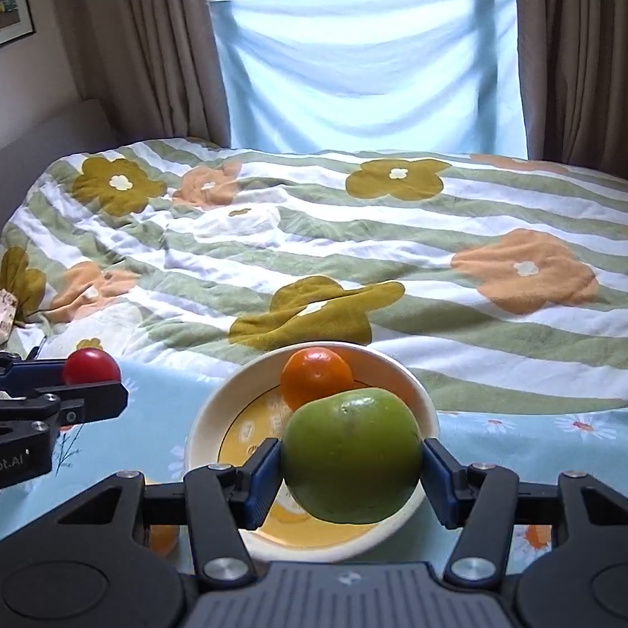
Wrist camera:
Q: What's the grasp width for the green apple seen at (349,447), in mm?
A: 43mm
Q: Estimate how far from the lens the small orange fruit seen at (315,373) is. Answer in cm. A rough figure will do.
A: 33cm
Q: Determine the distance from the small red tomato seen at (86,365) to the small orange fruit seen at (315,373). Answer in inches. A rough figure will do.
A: 7in
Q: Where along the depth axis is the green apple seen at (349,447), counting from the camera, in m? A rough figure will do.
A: 0.12m
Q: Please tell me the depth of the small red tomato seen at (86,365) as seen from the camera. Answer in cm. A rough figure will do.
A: 18cm
